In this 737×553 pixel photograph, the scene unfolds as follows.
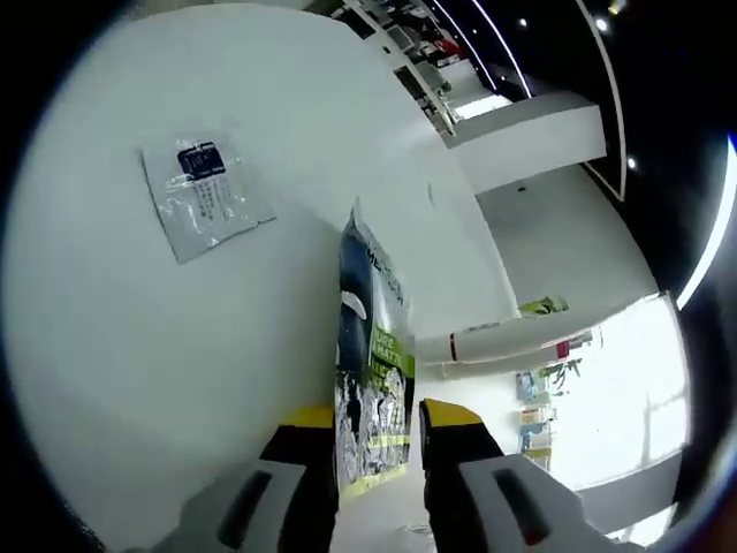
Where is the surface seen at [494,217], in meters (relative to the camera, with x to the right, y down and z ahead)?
(1.581, -1.016, 2.974)

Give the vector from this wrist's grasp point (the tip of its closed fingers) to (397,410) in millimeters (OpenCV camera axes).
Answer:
(14, 25, 16)

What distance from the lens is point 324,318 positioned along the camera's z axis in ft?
0.44

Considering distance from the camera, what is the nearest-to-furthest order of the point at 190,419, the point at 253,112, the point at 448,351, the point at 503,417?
the point at 190,419
the point at 253,112
the point at 448,351
the point at 503,417

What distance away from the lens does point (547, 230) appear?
2425mm

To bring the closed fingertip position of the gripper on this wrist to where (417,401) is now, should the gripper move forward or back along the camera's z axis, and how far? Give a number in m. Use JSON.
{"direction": "forward", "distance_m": 0.063}

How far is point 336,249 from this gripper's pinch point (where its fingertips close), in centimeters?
8.8

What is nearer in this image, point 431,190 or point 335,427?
point 335,427

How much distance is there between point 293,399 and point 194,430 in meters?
0.05

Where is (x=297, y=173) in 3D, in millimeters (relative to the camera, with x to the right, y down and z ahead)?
(-54, -78, 141)

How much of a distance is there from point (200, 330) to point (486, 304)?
533 millimetres

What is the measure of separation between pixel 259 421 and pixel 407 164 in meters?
0.35

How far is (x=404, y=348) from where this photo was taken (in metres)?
0.17

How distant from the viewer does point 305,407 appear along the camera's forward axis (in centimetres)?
10.4

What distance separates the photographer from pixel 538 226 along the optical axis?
8.286 ft

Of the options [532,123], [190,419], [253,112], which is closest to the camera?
[190,419]

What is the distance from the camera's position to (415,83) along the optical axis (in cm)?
195.3

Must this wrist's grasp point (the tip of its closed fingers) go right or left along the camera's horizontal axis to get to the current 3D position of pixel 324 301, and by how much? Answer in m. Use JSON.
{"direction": "left", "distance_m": 0.029}

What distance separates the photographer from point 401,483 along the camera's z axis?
144mm

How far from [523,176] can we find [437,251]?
271.5 centimetres

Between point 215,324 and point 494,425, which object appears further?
point 494,425

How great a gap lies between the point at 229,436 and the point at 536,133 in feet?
9.33

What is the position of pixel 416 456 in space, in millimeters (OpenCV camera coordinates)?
(30, 137, 166)

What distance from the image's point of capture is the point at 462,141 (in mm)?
2056

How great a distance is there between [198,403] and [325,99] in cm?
27.2

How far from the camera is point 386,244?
21.0 cm

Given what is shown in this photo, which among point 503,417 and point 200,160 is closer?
point 200,160
